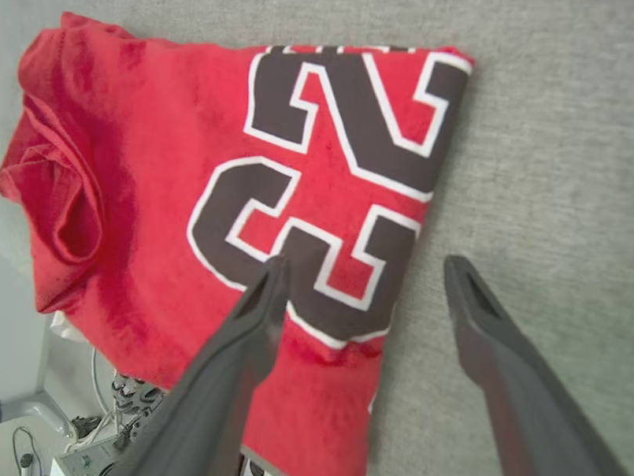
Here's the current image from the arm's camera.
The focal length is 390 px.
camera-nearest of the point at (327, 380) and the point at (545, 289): point at (545, 289)
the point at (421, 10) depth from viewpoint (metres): 0.122
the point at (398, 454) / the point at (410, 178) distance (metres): 0.101
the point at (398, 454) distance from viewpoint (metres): 0.137
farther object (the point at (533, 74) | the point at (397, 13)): point at (397, 13)
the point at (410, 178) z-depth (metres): 0.111
